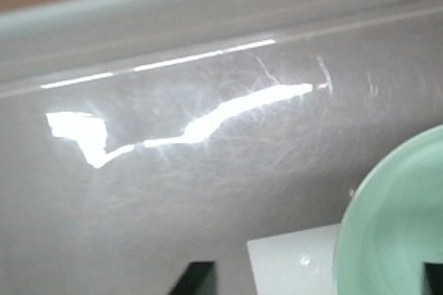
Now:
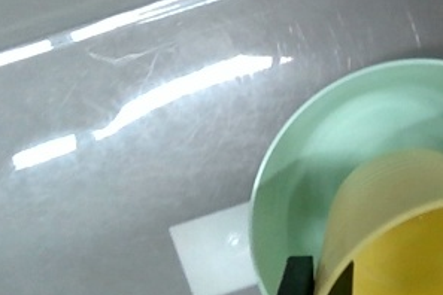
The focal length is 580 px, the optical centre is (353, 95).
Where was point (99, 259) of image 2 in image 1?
[179, 262]
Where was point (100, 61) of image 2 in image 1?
[206, 80]
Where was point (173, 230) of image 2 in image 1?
[250, 244]
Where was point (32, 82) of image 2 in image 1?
[141, 91]
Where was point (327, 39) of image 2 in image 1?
[416, 83]
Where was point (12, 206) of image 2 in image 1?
[108, 202]
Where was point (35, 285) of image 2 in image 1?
[117, 278]
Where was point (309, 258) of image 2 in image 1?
moved
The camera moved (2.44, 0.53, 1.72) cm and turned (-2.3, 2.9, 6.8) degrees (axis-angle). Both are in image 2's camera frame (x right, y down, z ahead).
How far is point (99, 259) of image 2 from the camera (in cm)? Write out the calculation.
Match in image 1: (179, 262)
Lens distortion: small
Without the rotation = (179, 262) rotated by (2.3, -2.9, -6.8) degrees = (169, 261)
Parallax in x = 169 - 99 = 70 px
Pixels from centre = 169 - 353 = -184 px
Depth = (focal length · move right - pixels from centre · move ahead) / parallax = (580 · 2.44 - (-184) · 1.72) / 70 = (1415.2 - (-316.48)) / 70 = 1731.68 / 70 = 24.7 cm
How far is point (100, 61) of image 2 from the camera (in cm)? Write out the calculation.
Match in image 1: (206, 80)
Lens distortion: small
Without the rotation = (206, 80) rotated by (2.3, -2.9, -6.8) degrees = (172, 76)
Parallax in x = 172 - 100 = 72 px
Pixels from centre = 172 - 353 = -181 px
Depth = (focal length · move right - pixels from centre · move ahead) / parallax = (580 · 2.44 - (-181) · 1.72) / 72 = (1415.2 - (-311.32)) / 72 = 1726.52 / 72 = 24.0 cm
